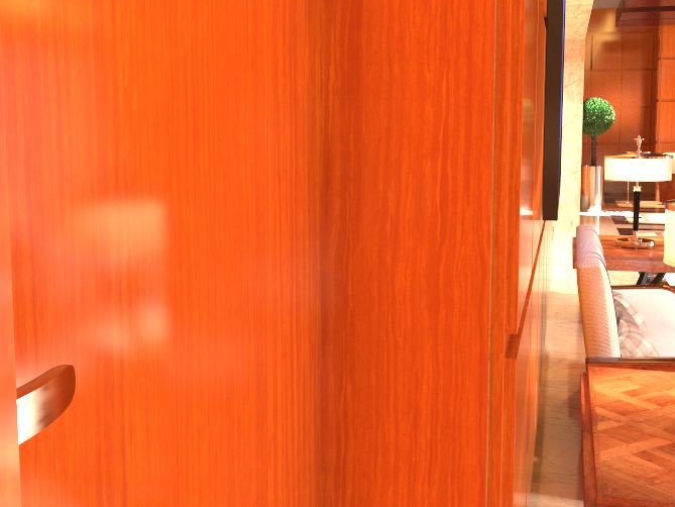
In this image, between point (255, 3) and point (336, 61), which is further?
point (336, 61)

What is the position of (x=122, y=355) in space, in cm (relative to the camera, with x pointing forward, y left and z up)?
(96, 23, -11)

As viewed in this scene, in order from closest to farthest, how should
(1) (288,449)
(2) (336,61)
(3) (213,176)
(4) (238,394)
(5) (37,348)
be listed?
(5) (37,348) < (3) (213,176) < (4) (238,394) < (1) (288,449) < (2) (336,61)

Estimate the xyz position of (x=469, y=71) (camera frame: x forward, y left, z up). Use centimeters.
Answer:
(163, -24, 33)

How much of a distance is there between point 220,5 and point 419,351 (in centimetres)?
81

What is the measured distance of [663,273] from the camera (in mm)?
6332

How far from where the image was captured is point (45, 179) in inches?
31.5

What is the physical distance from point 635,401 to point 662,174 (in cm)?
378

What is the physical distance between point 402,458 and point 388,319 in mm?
274

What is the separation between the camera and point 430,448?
1747mm

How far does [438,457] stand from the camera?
1.75m

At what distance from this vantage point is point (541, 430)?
4477 millimetres

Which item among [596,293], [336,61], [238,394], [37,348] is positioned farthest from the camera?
[596,293]

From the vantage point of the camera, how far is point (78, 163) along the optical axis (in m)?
0.85

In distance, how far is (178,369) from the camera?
110 cm

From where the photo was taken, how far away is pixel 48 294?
81 centimetres

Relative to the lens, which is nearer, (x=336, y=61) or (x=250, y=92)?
(x=250, y=92)

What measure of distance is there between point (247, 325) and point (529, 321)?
4.06 feet

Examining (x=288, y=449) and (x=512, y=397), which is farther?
(x=512, y=397)

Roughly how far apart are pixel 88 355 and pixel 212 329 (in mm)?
332

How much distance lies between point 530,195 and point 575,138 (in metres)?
11.7

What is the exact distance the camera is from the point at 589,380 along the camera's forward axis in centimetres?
319

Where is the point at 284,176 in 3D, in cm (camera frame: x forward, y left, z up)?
(150, 9, 13)
